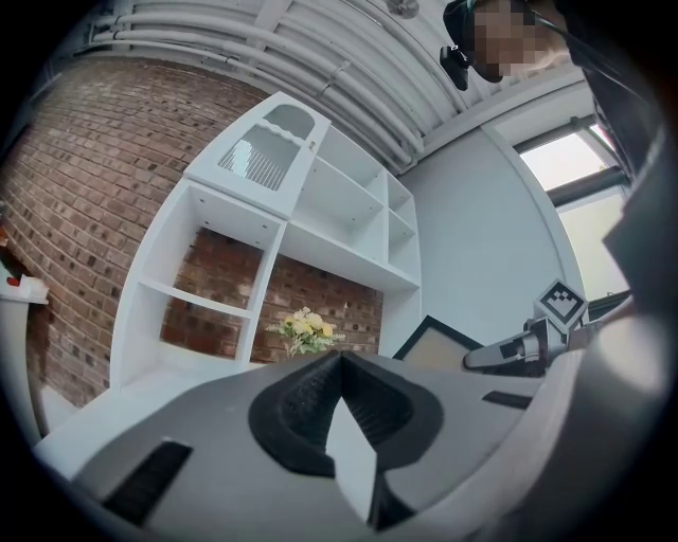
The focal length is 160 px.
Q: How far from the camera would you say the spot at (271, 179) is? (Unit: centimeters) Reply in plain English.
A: The spot at (271, 179) appears at a camera distance of 38.7 centimetres.
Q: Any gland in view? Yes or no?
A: No
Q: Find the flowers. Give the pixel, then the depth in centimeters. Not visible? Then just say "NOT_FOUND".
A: (304, 327), 48.7 centimetres
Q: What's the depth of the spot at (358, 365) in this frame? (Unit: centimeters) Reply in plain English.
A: In this image, the depth of the spot at (358, 365) is roughly 8.6 centimetres.
